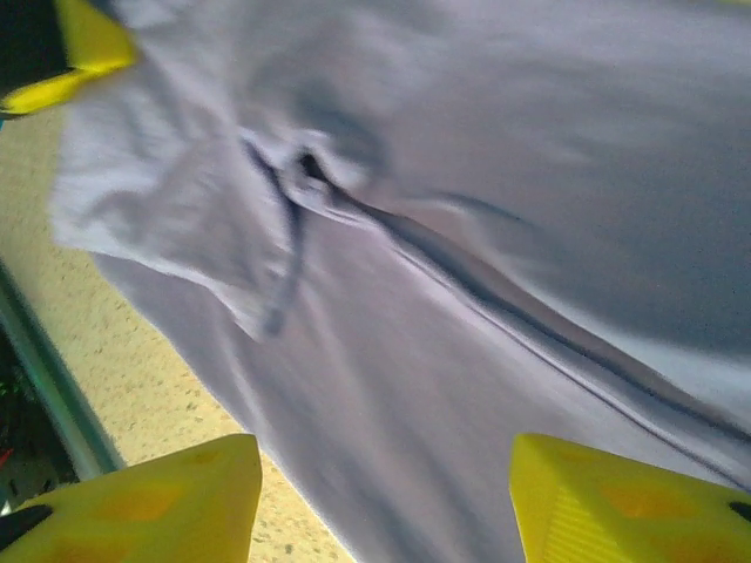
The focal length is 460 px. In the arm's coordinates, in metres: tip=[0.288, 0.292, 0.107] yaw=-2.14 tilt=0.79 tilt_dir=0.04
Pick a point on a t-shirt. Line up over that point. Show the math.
T-shirt: pixel (469, 235)
Where the gripper would land: (507, 411)
Error right in the picture ≈ -0.011 m
Error up in the picture ≈ 0.070 m
Picture right, in the arm's axes = (cos(yaw), sin(yaw)) = (cos(-2.14), sin(-2.14)) = (-0.539, -0.842)
Picture up, in the arm's axes = (-sin(yaw), cos(yaw)) = (0.842, -0.539)
Move = error right × picture right + error up × picture up = -0.011 × (-0.539, -0.842) + 0.070 × (0.842, -0.539) = (0.065, -0.028) m
Goal = tip + move = (0.288, 0.292) + (0.065, -0.028) = (0.353, 0.264) m
Distance to move = √(0.065² + (-0.028)²) = 0.071 m
Lined up already (within 0.02 m)? 0.071 ≥ 0.02, so no
